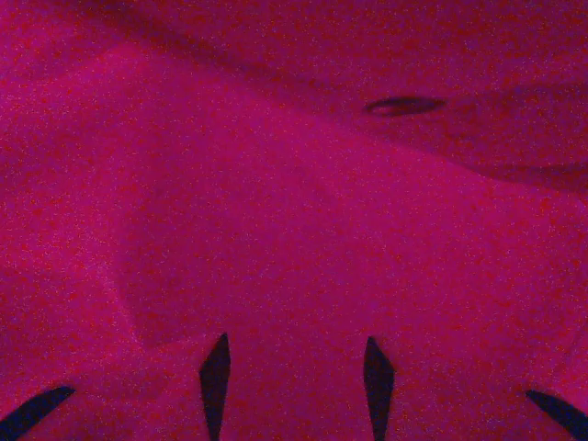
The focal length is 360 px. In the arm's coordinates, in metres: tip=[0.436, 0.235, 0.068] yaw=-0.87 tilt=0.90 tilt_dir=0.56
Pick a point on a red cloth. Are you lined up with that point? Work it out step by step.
Red cloth: pixel (193, 193)
Spot straight below the gripper: (273, 359)
Gap right in the image ~ -0.039 m
Gap up in the image ~ 0.069 m
Image right, in the arm's axes = (cos(yaw), sin(yaw)) = (cos(-0.87), sin(-0.87)) = (0.645, -0.764)
Image up, in the arm's axes = (-sin(yaw), cos(yaw)) = (0.764, 0.645)
Move = gap right * image right + gap up * image up = -0.039 * (0.645, -0.764) + 0.069 * (0.764, 0.645) = (0.028, 0.074) m
Goal = tip + move = (0.436, 0.235) + (0.028, 0.074) = (0.464, 0.309) m
Distance to move = sqrt(0.028**2 + 0.074**2) = 0.079 m
Lined up (within 0.02 m)? 0.079 >= 0.02, so no
